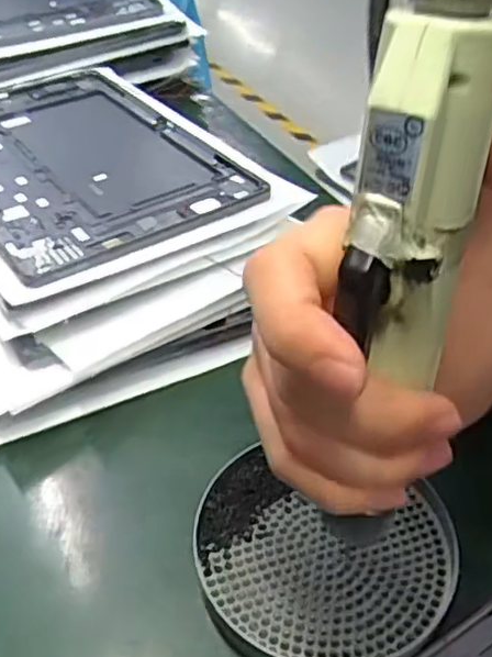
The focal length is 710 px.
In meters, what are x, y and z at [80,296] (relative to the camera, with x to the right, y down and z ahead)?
(-0.091, -0.018, 0.387)

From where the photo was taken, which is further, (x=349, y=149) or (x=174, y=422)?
(x=349, y=149)

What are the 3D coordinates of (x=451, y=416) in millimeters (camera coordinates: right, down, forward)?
(61, 26, 210)

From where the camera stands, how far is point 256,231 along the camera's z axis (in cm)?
43.4

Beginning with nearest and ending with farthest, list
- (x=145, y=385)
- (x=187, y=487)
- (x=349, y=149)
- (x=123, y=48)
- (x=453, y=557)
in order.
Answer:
(x=453, y=557), (x=187, y=487), (x=145, y=385), (x=123, y=48), (x=349, y=149)

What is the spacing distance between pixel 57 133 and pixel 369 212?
0.392m

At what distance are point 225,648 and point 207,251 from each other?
218mm

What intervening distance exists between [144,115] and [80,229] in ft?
0.512

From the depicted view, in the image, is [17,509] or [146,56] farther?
[146,56]

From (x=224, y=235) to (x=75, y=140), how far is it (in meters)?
0.157

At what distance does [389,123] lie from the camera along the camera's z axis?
6.60 inches

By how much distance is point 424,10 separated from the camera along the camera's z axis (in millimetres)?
162

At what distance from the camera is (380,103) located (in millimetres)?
166

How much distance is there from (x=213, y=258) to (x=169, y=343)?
0.190 feet

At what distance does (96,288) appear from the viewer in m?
0.391

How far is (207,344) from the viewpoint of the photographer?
1.383 ft

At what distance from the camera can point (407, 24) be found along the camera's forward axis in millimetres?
163

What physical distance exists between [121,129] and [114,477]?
0.902 ft

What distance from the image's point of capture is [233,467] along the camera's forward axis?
0.345 meters

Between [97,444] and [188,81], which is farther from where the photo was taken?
[188,81]

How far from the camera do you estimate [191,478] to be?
362mm

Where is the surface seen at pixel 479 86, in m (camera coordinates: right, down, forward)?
(0.055, -0.057, 0.166)

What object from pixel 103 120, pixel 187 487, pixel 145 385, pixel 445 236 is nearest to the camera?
pixel 445 236
